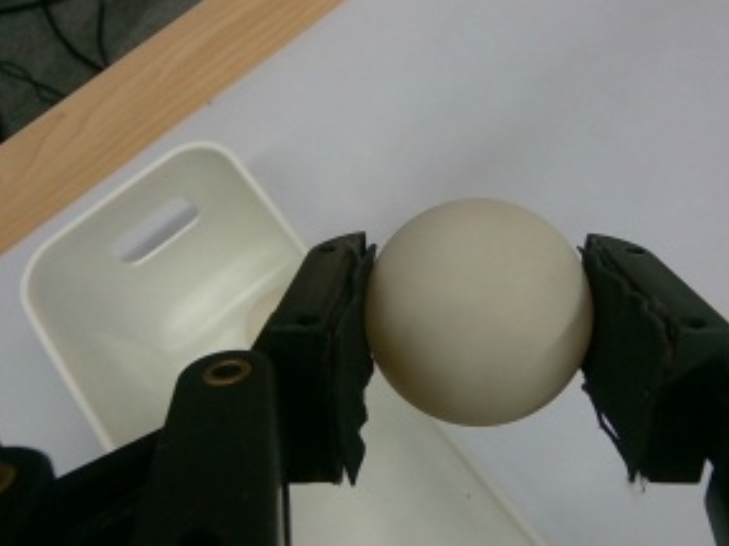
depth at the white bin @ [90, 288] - 25.5cm
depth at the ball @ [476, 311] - 8.5cm
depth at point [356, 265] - 9.9cm
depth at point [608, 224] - 28.1cm
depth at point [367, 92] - 33.7cm
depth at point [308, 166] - 32.9cm
